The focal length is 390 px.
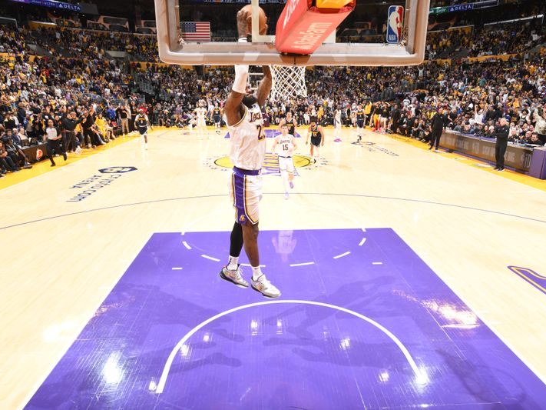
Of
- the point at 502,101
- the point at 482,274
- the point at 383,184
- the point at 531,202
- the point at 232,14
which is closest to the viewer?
the point at 482,274

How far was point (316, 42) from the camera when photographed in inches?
134

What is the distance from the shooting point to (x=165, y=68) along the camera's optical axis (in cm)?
3399

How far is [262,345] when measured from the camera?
4.20 meters

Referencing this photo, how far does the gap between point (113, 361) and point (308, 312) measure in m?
2.20

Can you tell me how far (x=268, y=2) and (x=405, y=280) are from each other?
411 centimetres

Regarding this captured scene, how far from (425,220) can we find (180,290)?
17.4ft

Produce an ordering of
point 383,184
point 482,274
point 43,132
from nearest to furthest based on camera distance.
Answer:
point 482,274 → point 383,184 → point 43,132

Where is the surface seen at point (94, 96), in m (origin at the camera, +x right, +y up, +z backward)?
(-10.93, 6.65, -24.37)

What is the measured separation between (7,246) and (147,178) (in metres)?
5.30

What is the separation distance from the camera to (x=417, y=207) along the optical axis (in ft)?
29.6

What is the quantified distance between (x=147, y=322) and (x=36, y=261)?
292 cm

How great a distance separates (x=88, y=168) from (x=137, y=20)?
98.1 feet

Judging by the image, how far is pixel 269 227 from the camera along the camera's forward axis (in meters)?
7.69

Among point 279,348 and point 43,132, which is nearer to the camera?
point 279,348

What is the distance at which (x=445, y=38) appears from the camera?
32.6m

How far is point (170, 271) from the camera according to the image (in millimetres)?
5891

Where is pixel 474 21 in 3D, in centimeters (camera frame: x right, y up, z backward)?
(1696, 1540, -3265)

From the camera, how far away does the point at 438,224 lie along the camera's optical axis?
7869 millimetres

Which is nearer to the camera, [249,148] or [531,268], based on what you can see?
[249,148]

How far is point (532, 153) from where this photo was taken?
12.1 metres

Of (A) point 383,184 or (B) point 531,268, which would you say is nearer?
(B) point 531,268

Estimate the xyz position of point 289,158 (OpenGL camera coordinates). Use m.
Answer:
(0.39, 1.11, -9.42)
